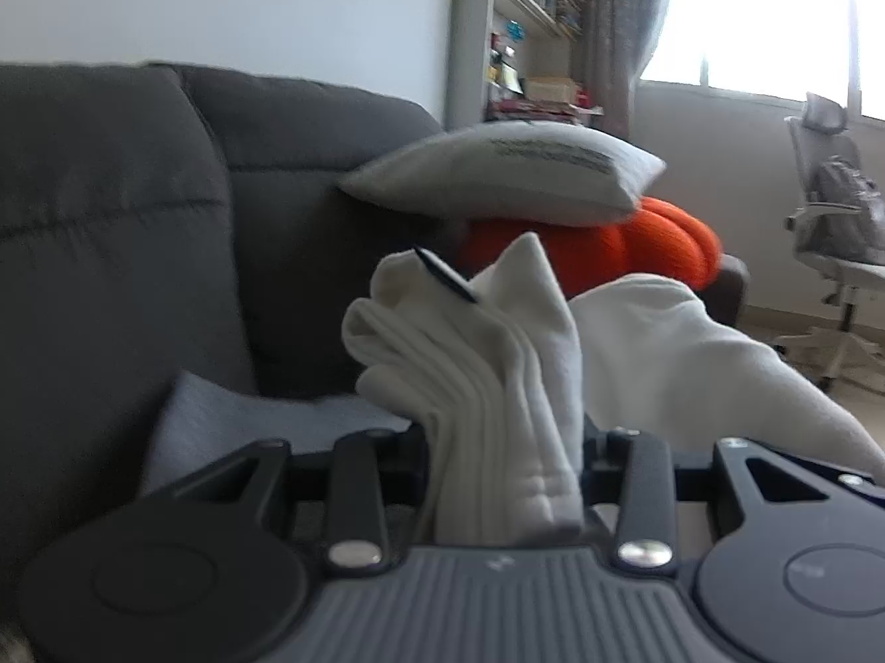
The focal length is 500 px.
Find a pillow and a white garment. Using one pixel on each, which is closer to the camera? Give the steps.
Pillow: pixel (524, 170), depth ≈ 55.3 cm
White garment: pixel (488, 374), depth ≈ 11.1 cm
Depths: 11.1 < 55.3
Answer: white garment
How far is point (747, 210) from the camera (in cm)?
209.0
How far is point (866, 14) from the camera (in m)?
1.636
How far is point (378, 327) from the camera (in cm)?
12.6
